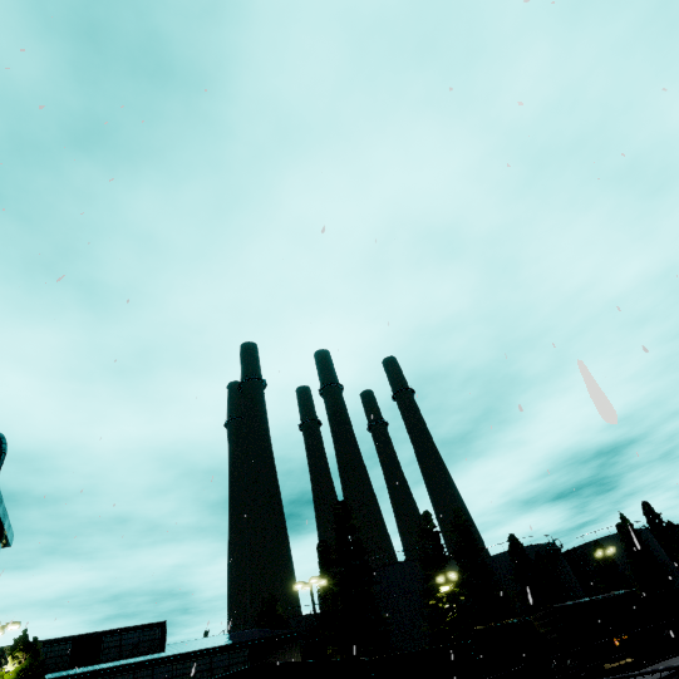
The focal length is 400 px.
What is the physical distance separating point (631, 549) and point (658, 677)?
41.0 metres

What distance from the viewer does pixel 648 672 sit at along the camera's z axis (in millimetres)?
4778

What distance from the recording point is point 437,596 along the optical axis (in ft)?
136

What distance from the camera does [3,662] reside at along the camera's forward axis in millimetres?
27478

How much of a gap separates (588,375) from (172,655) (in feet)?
123

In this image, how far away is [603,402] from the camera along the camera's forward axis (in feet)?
3.10

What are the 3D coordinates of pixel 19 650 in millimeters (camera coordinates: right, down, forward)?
(-18600, 17924, 23399)

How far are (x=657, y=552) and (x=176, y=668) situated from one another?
241ft

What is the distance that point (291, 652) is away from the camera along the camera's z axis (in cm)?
3194

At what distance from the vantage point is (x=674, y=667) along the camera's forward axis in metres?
4.53

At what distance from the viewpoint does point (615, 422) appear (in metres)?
0.90

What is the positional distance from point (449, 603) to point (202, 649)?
23.7m

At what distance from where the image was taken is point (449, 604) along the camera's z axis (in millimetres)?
40588

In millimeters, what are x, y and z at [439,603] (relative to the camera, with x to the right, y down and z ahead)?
(9628, 25480, 40868)

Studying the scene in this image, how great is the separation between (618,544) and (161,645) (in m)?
68.6

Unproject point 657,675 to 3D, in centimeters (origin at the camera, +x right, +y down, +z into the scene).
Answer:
(1975, 2090, 2704)

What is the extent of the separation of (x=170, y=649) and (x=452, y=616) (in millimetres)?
24964

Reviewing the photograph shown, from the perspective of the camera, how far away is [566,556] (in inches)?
2760

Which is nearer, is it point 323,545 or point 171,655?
point 171,655
